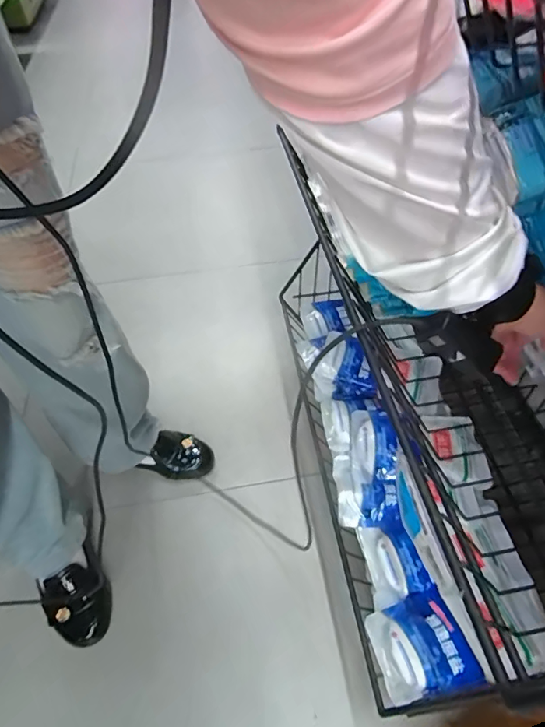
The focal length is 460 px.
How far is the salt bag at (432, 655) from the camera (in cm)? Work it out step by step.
Endpoints: (409, 596), (442, 695)
Physical size: about 10.9 cm
Apparent size = sqrt((442 - 409)^2 + (695 - 596)^2) = 104 px
Depth = focal length * physical size / apparent size = 460 * 10.9 / 104 = 48.2 cm
